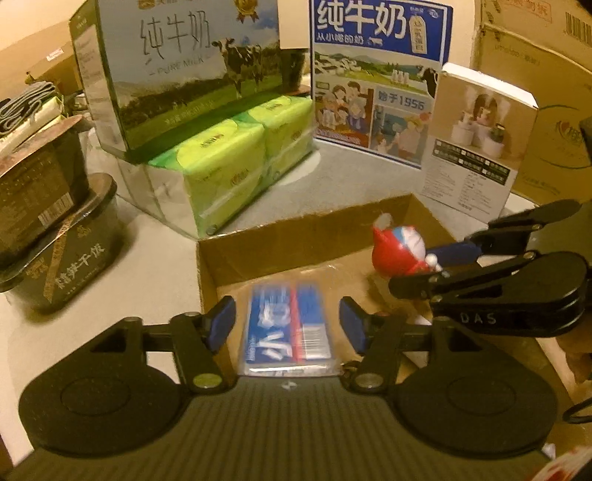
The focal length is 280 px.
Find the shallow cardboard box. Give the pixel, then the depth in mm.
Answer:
(258, 244), 234 mm

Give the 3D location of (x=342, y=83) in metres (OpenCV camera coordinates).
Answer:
(0.087, -0.245, 0.394)

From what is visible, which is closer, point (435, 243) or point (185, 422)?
point (185, 422)

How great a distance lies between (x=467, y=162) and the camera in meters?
0.288

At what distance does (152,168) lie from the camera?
0.259 m

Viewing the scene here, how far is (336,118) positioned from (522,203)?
1.196 feet

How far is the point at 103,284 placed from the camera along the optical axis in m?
0.259

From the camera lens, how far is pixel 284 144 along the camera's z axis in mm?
362

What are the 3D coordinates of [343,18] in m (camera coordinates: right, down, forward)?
(0.083, -0.325, 0.317)

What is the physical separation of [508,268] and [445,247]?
79 mm

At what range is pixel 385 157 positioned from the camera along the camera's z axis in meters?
0.435

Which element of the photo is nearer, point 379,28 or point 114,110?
point 114,110

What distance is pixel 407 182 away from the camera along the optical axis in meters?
0.382

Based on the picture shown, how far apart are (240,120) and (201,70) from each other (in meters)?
0.085

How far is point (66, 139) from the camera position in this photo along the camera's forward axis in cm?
18.9

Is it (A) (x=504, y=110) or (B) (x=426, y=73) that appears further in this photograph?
(B) (x=426, y=73)

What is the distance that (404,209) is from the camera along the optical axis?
0.264m

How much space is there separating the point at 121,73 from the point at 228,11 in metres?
0.157
